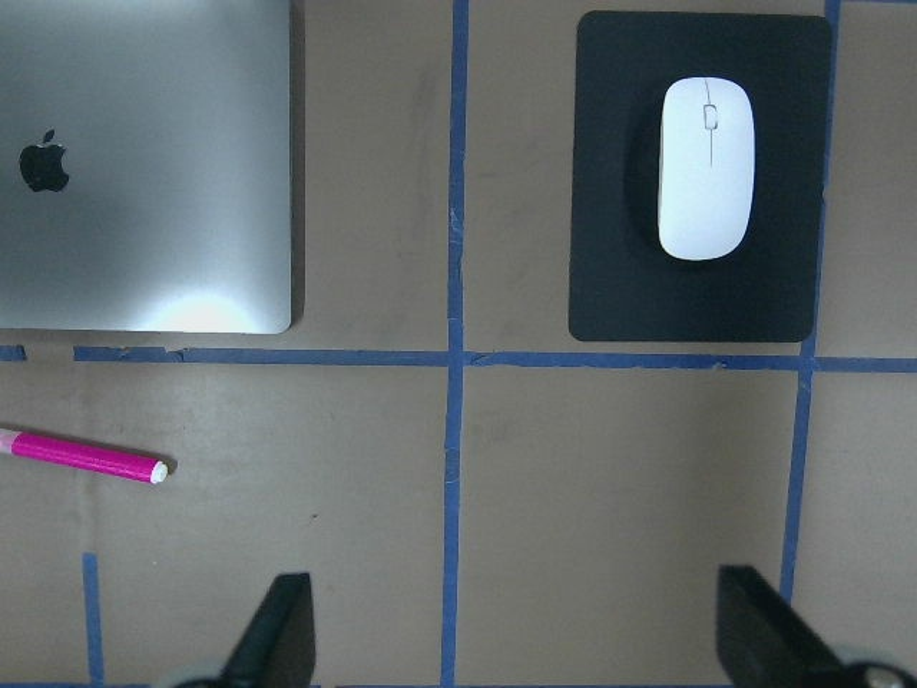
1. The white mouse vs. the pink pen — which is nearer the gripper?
the white mouse
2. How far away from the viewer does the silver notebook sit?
about 410 mm
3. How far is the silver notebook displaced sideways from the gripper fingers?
left: 208 mm
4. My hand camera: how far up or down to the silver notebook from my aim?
up: 174 mm
